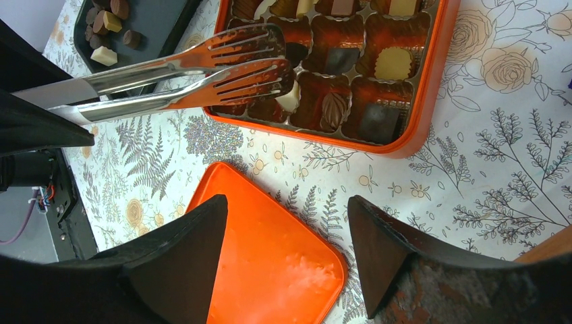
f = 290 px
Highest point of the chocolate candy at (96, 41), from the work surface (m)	0.019
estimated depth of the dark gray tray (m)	0.394
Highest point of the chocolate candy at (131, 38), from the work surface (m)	0.015
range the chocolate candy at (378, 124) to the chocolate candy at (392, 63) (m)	0.046
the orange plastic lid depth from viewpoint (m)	0.280
